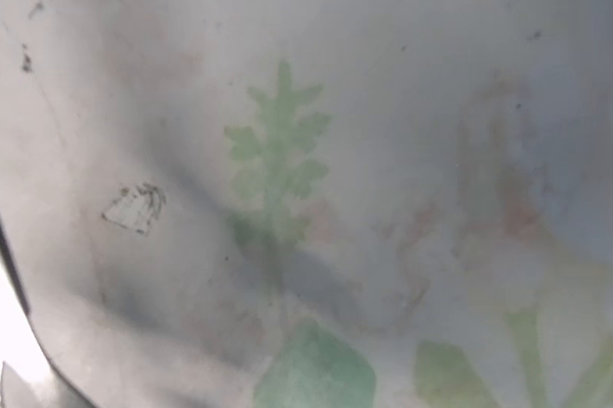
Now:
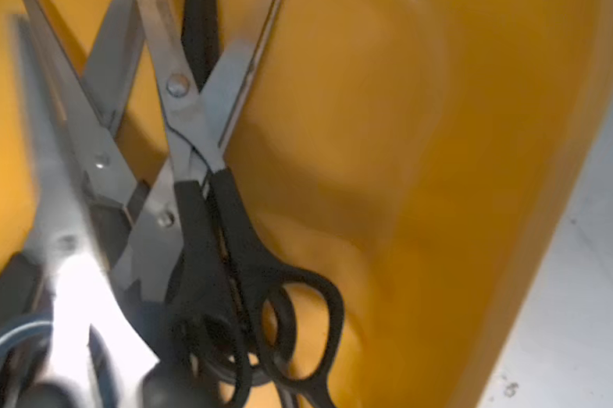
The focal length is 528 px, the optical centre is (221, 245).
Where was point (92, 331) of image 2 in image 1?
out of view
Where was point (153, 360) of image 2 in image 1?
out of view
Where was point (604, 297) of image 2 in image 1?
out of view
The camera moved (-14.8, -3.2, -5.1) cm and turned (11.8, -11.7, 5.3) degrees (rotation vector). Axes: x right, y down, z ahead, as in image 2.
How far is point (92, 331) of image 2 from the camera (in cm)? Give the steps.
In image 1: out of view, so can't triangulate
Depth ~ 14.5 cm
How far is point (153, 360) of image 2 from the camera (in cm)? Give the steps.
In image 1: out of view, so can't triangulate
Depth ~ 14.3 cm
